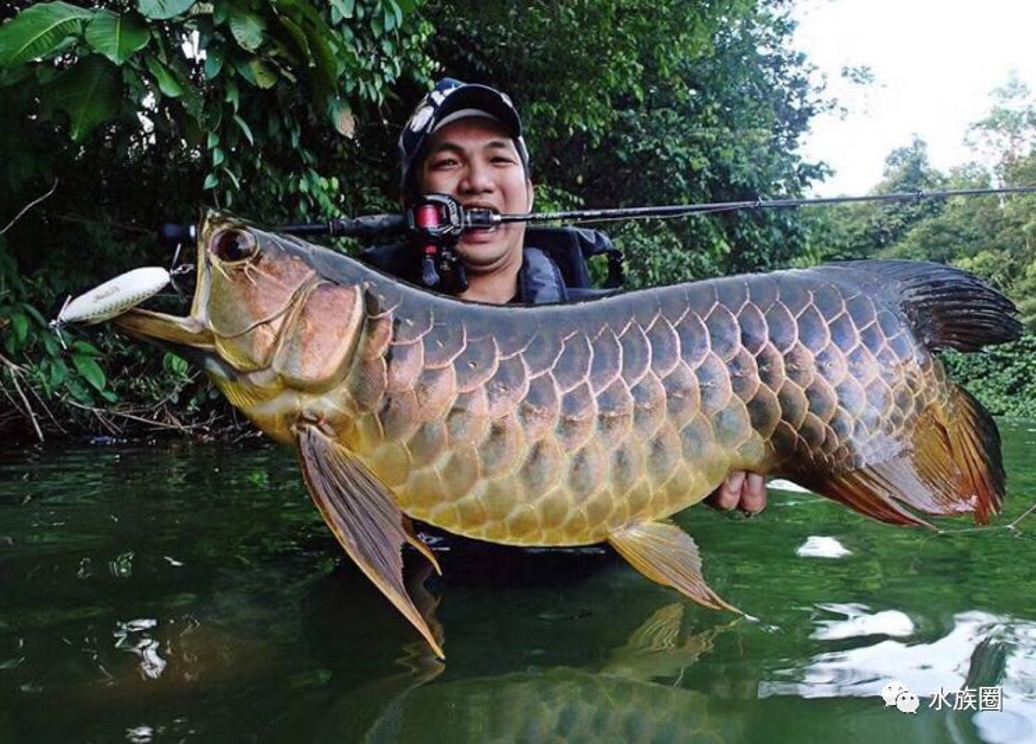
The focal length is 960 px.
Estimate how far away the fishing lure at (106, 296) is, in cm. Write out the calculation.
Opposite edges: (58, 325), (168, 271)
Actual span ~ 8.8 cm
Span in the image = sqrt((168 - 58)**2 + (325 - 271)**2) = 123 px
Distance from the camera = focal length * actual span / span in the image = 960 * 8.8 / 123 = 68.7 cm
